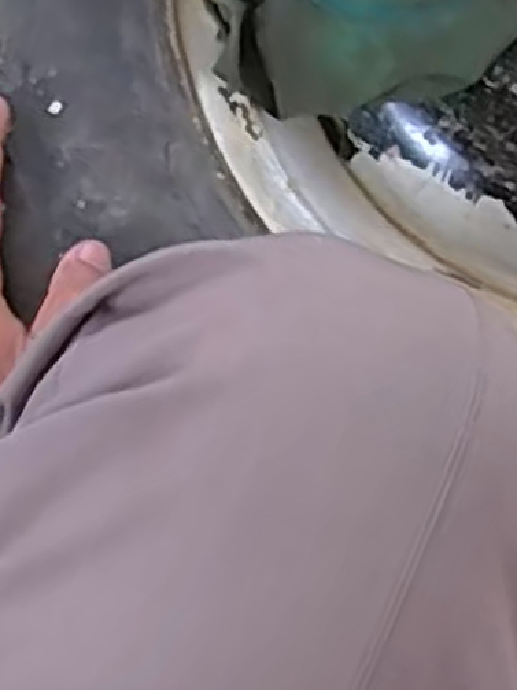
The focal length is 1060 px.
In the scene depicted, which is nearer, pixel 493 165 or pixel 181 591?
pixel 181 591

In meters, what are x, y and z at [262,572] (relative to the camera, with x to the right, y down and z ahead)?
(0.001, 0.047, 0.231)

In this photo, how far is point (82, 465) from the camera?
24.8cm

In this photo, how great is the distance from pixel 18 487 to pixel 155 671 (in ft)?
0.18

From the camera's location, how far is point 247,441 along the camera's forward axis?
23.2 cm

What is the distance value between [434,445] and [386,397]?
0.01 m

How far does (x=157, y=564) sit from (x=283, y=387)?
4.6 centimetres

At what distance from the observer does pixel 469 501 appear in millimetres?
235

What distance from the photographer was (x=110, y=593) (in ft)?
0.78

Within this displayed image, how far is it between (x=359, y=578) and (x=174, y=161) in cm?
27.4

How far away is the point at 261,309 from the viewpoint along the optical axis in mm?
243

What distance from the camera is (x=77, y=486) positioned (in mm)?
247

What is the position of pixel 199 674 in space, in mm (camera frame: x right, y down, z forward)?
(-12, 68, 232)

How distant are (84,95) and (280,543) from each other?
283mm

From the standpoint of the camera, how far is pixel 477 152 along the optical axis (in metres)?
0.47

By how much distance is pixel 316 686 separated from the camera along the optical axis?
230mm

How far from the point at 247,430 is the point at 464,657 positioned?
0.07 m

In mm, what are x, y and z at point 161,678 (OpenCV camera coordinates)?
(-20, 69, 234)

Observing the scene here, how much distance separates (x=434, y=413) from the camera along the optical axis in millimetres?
235
